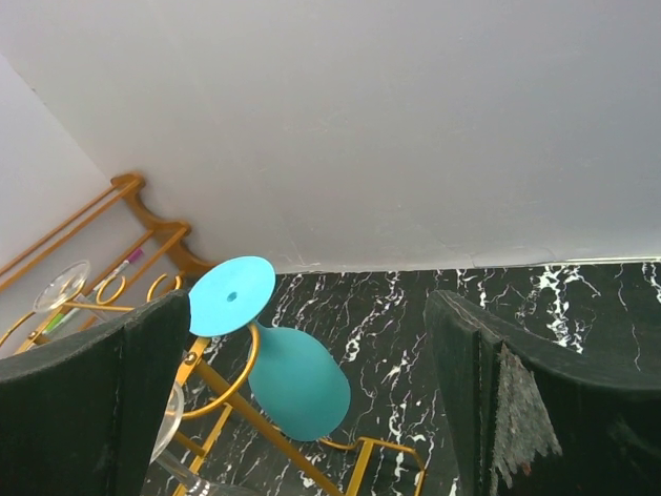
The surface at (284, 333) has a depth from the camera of 372 mm.
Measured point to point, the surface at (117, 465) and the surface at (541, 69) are 572 mm apart.
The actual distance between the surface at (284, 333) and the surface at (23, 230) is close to 712 mm.
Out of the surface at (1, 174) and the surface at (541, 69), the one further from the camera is the surface at (1, 174).
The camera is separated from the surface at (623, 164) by 533 mm.
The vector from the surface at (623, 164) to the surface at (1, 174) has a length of 1033 mm.
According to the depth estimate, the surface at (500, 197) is 626 mm from the camera.
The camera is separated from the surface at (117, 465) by 95 mm.
